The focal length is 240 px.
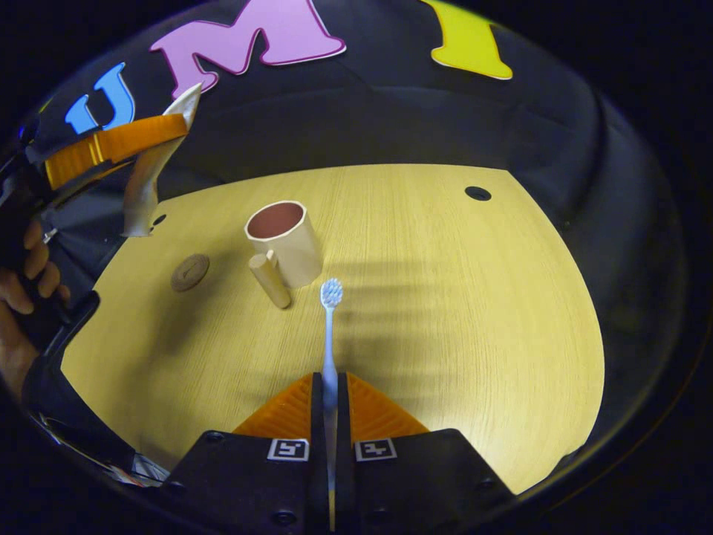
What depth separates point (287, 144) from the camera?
0.458m

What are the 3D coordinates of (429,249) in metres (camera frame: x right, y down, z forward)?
(0.105, -0.030, 0.329)

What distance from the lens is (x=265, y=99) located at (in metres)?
0.331

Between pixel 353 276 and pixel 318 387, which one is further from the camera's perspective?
pixel 353 276

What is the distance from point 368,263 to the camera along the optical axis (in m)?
0.326

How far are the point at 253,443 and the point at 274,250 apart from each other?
0.225 m

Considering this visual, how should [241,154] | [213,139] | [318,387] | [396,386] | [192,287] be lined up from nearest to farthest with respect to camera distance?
1. [318,387]
2. [396,386]
3. [192,287]
4. [213,139]
5. [241,154]

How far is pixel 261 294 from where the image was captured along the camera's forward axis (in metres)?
0.314

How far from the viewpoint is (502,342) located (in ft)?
0.731

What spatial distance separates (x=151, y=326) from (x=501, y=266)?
576 millimetres

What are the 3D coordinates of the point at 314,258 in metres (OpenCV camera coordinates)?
(-0.053, -0.013, 0.302)

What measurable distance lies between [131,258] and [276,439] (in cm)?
73.5

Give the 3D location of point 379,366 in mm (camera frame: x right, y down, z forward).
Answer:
(26, 117, 229)

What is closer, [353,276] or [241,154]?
[353,276]

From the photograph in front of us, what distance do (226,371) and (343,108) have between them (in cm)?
53.6

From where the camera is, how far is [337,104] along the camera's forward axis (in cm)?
35.8

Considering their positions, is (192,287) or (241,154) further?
(241,154)

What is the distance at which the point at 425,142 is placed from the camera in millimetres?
435

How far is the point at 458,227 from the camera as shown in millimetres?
352

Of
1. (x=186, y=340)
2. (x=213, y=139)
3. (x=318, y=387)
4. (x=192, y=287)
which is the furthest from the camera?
(x=213, y=139)

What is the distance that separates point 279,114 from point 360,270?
39.4 centimetres

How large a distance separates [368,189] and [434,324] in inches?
12.80

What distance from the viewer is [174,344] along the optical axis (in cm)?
26.5
